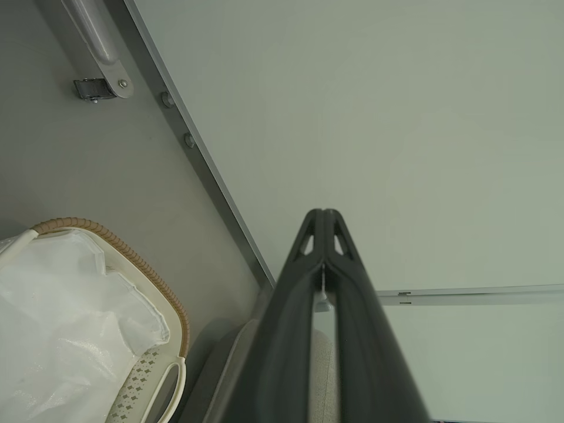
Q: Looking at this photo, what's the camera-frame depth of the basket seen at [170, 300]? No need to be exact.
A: 47 centimetres
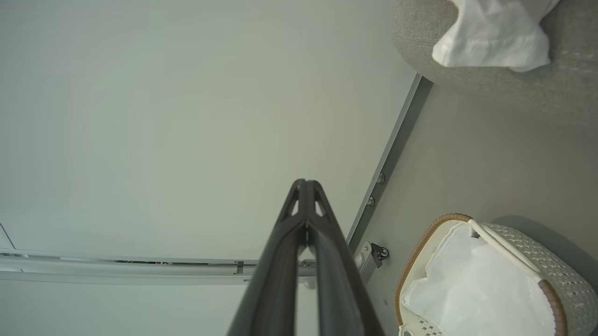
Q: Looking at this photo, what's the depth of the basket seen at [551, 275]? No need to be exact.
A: 26 centimetres
